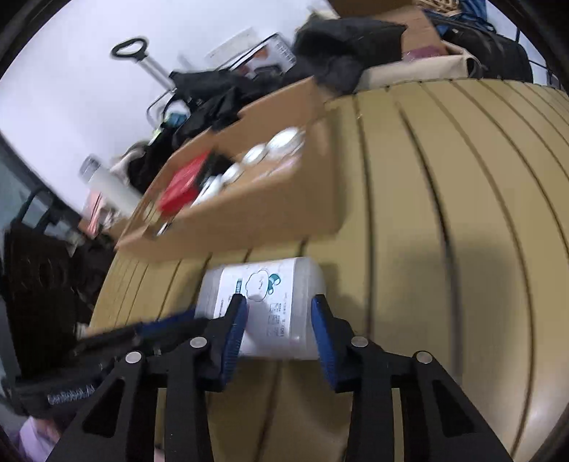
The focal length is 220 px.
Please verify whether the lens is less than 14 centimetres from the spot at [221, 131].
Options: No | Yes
No
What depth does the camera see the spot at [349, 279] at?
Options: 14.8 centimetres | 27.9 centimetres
14.8 centimetres
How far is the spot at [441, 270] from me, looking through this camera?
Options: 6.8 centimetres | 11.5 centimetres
11.5 centimetres
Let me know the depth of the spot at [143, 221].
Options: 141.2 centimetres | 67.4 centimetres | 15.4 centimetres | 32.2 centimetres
32.2 centimetres
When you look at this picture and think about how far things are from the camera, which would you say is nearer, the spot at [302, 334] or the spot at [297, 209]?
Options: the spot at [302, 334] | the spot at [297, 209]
the spot at [302, 334]
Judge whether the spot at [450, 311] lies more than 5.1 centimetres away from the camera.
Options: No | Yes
Yes
